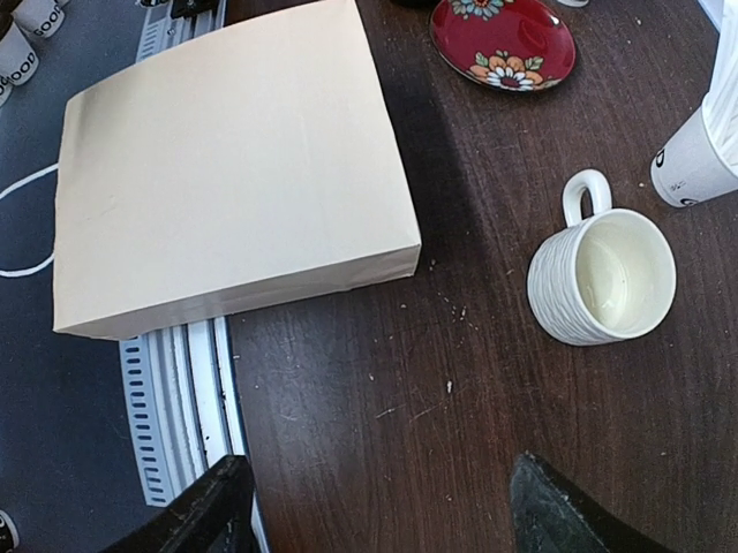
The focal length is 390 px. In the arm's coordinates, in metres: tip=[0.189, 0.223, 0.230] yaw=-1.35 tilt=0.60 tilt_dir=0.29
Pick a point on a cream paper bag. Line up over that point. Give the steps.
Cream paper bag: at (232, 175)
Where the gripper would land: (394, 390)
Error right in the picture: about -0.097 m
Error up in the picture: about 0.141 m
Picture right, in the arm's axes = (cos(yaw), sin(yaw)) = (cos(-1.35), sin(-1.35)) = (0.219, -0.976)
Picture up, in the arm's axes = (-sin(yaw), cos(yaw)) = (0.976, 0.219)
Move = error right * picture right + error up * picture up = -0.097 * (0.219, -0.976) + 0.141 * (0.976, 0.219) = (0.116, 0.126) m
Goal = tip + move = (0.189, 0.223) + (0.116, 0.126) = (0.305, 0.349) m
Length of the move = sqrt(0.116^2 + 0.126^2) = 0.171 m
Lined up already (within 0.02 m)? 0.171 >= 0.02, so no
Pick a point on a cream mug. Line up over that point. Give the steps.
Cream mug: at (603, 275)
Where the gripper would land: (394, 390)
Error right in the picture: about 0.187 m
Error up in the picture: about 0.088 m
Picture right, in the arm's axes = (cos(yaw), sin(yaw)) = (cos(-1.35), sin(-1.35)) = (0.219, -0.976)
Picture up, in the arm's axes = (-sin(yaw), cos(yaw)) = (0.976, 0.219)
Move = error right * picture right + error up * picture up = 0.187 * (0.219, -0.976) + 0.088 * (0.976, 0.219) = (0.127, -0.163) m
Goal = tip + move = (0.189, 0.223) + (0.127, -0.163) = (0.316, 0.060) m
Length of the move = sqrt(0.127^2 + (-0.163)^2) = 0.207 m
Lined up already (within 0.02 m)? 0.207 >= 0.02, so no
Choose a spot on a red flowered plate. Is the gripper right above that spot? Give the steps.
Red flowered plate: at (511, 45)
Where the gripper would land: (394, 390)
Error right in the picture: about 0.135 m
Error up in the picture: about 0.335 m
Picture right, in the arm's axes = (cos(yaw), sin(yaw)) = (cos(-1.35), sin(-1.35)) = (0.219, -0.976)
Picture up, in the arm's axes = (-sin(yaw), cos(yaw)) = (0.976, 0.219)
Move = error right * picture right + error up * picture up = 0.135 * (0.219, -0.976) + 0.335 * (0.976, 0.219) = (0.357, -0.058) m
Goal = tip + move = (0.189, 0.223) + (0.357, -0.058) = (0.546, 0.165) m
Length of the move = sqrt(0.357^2 + (-0.058)^2) = 0.362 m
Lined up (within 0.02 m)? 0.362 >= 0.02, so no
